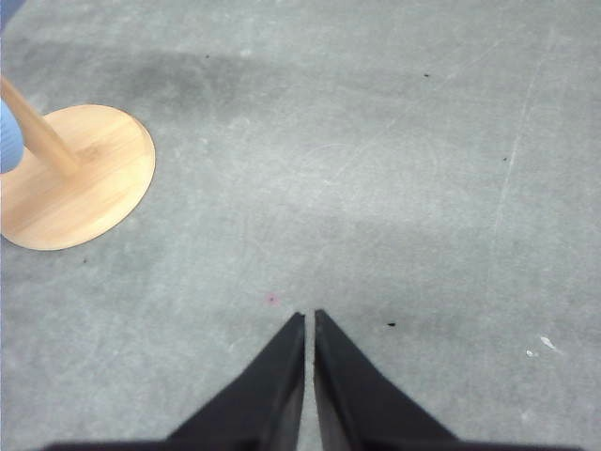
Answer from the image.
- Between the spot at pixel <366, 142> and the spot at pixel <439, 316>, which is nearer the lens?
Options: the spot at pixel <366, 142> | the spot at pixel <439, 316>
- the spot at pixel <439, 316>
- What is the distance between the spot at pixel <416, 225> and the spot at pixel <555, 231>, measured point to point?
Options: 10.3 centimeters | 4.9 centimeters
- 10.3 centimeters
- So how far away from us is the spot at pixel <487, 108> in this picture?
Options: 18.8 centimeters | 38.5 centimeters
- 38.5 centimeters
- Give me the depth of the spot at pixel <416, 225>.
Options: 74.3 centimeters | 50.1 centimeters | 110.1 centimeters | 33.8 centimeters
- 33.8 centimeters
